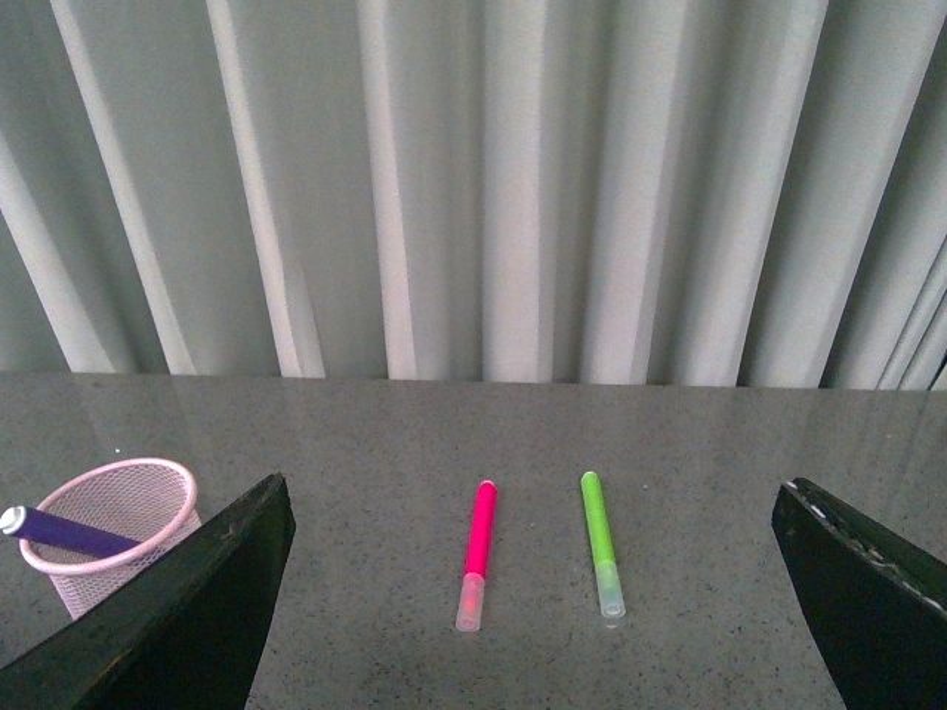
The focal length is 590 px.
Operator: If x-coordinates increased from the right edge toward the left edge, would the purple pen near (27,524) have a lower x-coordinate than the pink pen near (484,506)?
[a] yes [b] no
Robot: [b] no
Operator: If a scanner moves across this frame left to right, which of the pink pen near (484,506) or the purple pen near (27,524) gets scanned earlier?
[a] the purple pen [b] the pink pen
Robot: [a] the purple pen
